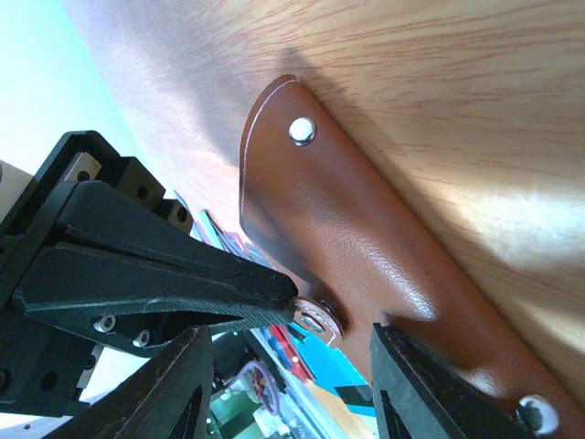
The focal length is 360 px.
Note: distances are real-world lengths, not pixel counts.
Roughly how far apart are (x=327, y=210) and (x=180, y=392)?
5.2 cm

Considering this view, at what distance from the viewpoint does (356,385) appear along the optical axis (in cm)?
19.0

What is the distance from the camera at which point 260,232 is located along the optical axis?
12.7 cm

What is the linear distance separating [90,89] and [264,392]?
0.590 meters

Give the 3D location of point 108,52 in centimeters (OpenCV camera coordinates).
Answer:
(-18.5, -16.8, 36.3)

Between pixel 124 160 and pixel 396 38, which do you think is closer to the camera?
pixel 396 38

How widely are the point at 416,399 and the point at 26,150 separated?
0.733 meters

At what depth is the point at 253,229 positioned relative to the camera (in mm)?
130

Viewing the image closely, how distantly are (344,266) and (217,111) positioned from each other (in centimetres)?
10.4

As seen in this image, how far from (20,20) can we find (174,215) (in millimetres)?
614

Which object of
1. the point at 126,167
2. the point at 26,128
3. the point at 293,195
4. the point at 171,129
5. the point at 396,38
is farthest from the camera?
the point at 26,128

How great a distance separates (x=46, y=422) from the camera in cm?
39.2

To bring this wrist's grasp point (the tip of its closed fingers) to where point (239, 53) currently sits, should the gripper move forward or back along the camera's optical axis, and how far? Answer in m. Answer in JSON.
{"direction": "forward", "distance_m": 0.020}

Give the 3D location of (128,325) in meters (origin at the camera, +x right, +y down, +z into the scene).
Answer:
(-0.058, 0.039, 0.129)

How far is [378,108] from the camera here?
75 mm

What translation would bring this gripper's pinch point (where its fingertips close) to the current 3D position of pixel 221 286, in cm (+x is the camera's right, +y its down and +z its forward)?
(-2.1, -1.3, 1.4)

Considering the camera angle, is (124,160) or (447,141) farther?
(124,160)

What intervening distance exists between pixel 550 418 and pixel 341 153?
0.067 m

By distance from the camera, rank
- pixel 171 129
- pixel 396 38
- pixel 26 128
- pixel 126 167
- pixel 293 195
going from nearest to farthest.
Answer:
pixel 396 38
pixel 293 195
pixel 126 167
pixel 171 129
pixel 26 128

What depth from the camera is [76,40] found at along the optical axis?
599 millimetres

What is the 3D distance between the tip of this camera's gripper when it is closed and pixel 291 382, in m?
0.378

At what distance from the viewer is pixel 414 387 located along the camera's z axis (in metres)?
0.067

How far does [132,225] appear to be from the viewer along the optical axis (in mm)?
116

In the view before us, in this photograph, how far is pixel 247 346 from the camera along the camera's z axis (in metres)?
0.535

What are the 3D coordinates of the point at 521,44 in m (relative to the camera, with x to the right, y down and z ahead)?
(0.030, -0.022, 0.046)

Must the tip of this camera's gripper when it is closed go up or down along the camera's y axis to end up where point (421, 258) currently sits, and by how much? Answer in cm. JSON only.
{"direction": "up", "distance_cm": 2.5}
